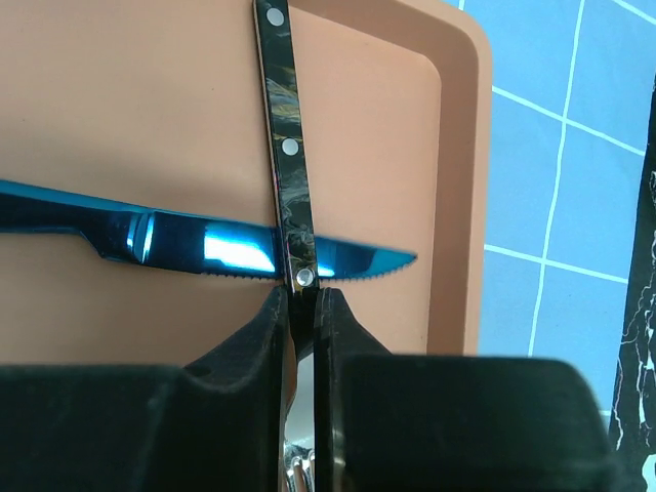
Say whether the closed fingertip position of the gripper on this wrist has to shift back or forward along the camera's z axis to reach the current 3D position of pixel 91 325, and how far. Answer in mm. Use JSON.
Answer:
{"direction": "back", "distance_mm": 21}

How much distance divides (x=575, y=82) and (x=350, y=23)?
152 mm

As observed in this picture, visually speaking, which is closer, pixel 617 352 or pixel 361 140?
pixel 361 140

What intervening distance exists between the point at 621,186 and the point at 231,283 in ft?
0.801

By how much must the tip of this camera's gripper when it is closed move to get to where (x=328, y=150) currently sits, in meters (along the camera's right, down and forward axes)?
(0.008, -0.056, 0.011)

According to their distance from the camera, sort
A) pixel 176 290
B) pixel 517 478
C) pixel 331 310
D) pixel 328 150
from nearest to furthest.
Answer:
pixel 517 478
pixel 331 310
pixel 176 290
pixel 328 150

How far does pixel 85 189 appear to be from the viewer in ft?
0.423

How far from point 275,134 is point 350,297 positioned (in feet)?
0.227

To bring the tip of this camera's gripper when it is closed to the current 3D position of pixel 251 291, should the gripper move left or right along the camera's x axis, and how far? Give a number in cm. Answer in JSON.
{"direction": "left", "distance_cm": 2.0}

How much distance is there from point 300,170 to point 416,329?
85 millimetres

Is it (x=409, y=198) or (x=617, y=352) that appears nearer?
(x=409, y=198)

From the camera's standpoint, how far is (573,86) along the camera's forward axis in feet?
0.752

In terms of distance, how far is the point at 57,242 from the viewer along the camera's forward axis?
0.125m

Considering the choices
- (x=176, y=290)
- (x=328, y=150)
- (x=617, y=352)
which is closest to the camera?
(x=176, y=290)

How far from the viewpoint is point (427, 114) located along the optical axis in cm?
17.6

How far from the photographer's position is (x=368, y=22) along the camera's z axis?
158 mm

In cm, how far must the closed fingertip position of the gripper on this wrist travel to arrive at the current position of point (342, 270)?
1.7

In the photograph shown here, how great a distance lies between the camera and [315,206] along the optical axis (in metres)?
0.158

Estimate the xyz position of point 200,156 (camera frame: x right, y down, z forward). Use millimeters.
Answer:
(-45, -33, 142)

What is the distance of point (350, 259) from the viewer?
0.158 meters

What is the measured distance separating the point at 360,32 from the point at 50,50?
0.110 metres

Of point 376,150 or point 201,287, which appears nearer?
point 201,287

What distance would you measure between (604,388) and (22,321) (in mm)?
296

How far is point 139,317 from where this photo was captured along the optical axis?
13.3 centimetres

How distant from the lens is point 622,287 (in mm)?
248

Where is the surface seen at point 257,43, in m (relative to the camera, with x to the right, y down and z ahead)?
(-0.027, -0.077, 0.150)

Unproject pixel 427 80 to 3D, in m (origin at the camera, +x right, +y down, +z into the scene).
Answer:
(0.043, -0.074, 0.176)
